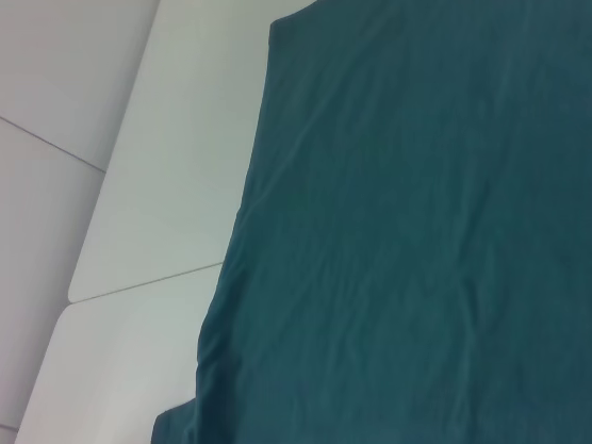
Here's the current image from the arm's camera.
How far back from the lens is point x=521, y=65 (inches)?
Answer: 18 inches
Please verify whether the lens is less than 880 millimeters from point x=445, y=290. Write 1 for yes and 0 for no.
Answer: 1
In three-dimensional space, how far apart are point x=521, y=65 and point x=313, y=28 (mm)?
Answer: 292 millimeters
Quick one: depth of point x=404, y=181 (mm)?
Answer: 488 millimeters
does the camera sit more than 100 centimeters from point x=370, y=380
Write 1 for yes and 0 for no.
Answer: 0
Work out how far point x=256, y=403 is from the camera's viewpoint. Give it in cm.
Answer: 50 centimeters
